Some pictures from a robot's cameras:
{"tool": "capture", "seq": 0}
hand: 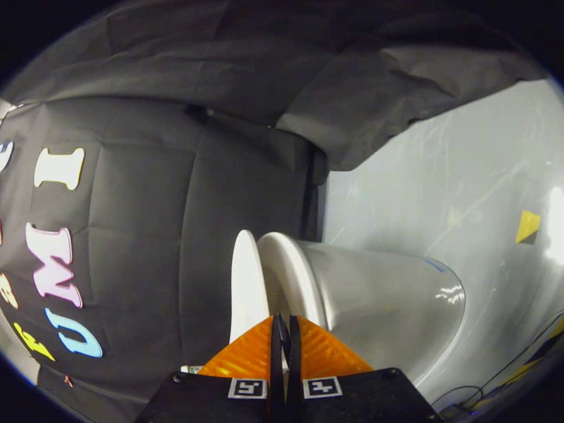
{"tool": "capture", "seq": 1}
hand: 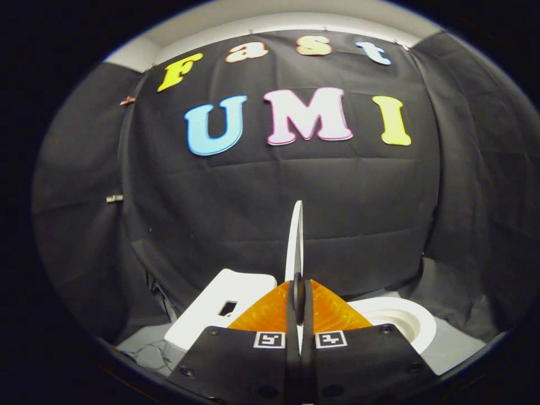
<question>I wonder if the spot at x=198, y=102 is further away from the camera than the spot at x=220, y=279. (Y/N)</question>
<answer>Y</answer>
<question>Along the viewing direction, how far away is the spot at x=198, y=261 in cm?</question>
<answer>82.4 cm</answer>
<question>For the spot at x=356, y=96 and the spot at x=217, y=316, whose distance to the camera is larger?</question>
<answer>the spot at x=356, y=96</answer>
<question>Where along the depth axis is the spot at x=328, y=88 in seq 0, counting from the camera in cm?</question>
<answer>54.9 cm</answer>
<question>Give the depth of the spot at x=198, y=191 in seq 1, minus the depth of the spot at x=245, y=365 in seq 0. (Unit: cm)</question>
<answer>69.1 cm</answer>
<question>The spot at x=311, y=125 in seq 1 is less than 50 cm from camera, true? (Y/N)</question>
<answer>N</answer>
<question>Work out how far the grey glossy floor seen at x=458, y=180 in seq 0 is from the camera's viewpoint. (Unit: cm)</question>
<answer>33.0 cm</answer>
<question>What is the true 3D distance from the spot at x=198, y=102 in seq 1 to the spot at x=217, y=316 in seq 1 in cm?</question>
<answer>96.1 cm</answer>
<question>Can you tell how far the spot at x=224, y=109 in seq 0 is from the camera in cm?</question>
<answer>70.3 cm</answer>
